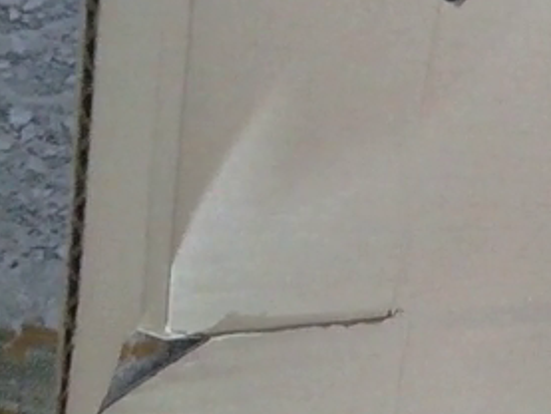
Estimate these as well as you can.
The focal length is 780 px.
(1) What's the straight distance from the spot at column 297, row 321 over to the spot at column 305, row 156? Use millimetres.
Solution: 26mm
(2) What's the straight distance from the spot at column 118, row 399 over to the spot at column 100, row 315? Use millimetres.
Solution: 12mm
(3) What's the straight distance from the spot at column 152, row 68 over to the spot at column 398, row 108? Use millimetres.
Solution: 41mm
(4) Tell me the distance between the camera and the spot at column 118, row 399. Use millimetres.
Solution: 110mm
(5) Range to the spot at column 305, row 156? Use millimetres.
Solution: 120mm
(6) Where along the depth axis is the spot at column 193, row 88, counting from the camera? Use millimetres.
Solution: 112mm
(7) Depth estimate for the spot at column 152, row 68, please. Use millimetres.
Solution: 109mm
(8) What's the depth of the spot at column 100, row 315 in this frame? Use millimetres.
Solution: 109mm
